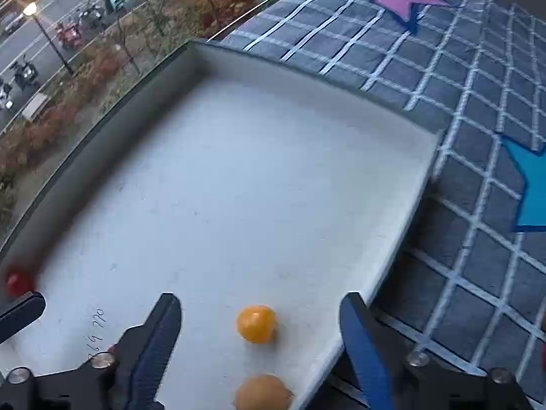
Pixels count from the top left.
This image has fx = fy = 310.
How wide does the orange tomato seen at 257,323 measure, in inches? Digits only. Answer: 0.8
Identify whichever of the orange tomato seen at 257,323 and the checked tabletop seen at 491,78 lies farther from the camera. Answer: checked tabletop
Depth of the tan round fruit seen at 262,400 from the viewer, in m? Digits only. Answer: 0.123
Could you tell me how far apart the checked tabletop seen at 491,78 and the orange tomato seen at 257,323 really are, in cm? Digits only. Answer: 30.6
